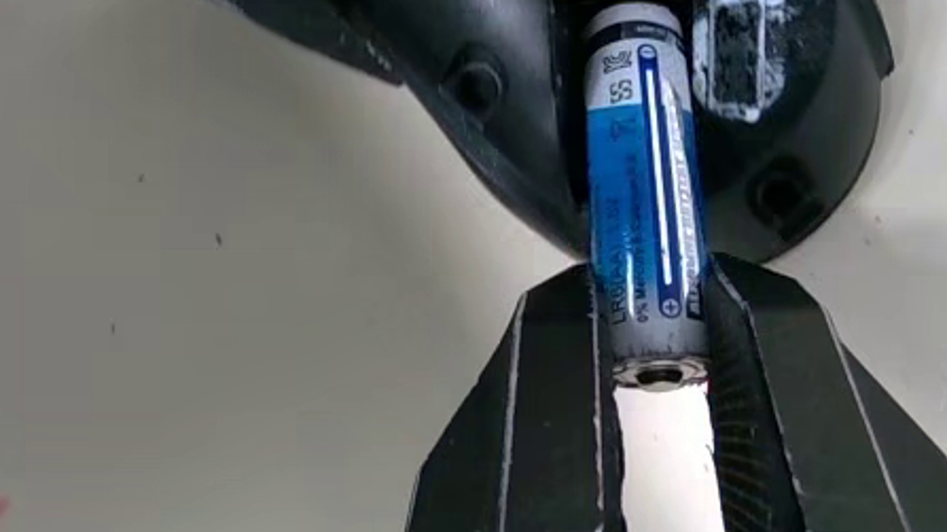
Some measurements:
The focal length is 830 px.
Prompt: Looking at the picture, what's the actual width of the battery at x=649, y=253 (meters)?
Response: 0.013 m

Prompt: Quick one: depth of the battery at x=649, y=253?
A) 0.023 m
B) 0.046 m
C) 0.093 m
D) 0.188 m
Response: C)

